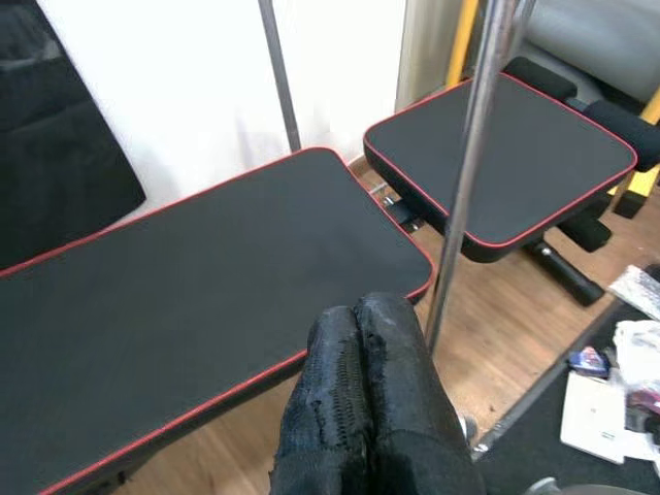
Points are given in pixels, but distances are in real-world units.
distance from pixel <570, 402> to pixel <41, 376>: 84.8 cm
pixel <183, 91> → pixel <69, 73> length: 20.7 cm
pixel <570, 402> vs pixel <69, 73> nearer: Pixel <69, 73>
